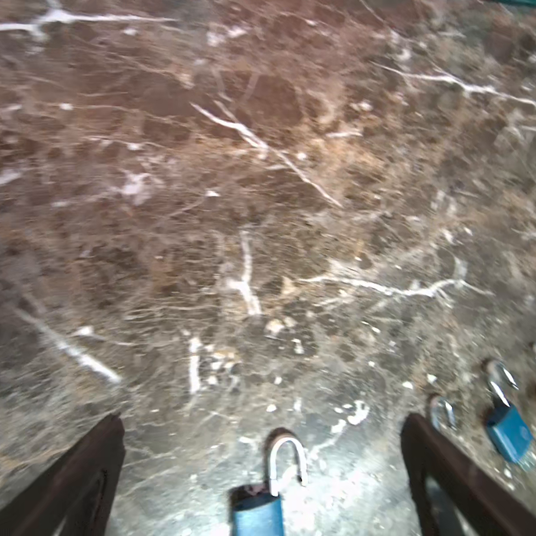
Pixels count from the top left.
gap fingertips the padlock at column 510, row 434:
32 cm
fingertip distance (the lock at column 257, row 508):
16 cm
